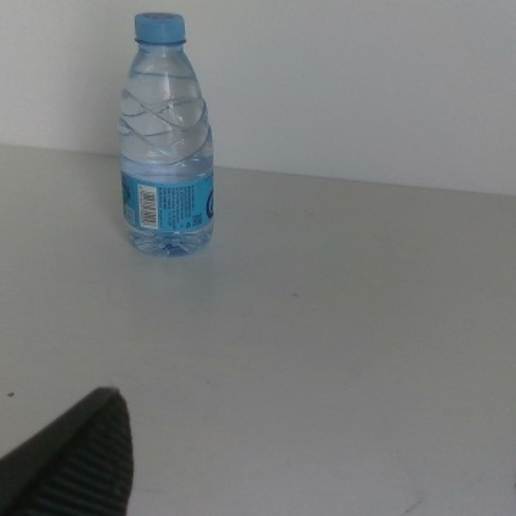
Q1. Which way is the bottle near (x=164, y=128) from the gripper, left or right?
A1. left

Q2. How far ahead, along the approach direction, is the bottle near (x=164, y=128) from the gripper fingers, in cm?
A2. approximately 35.0 centimeters

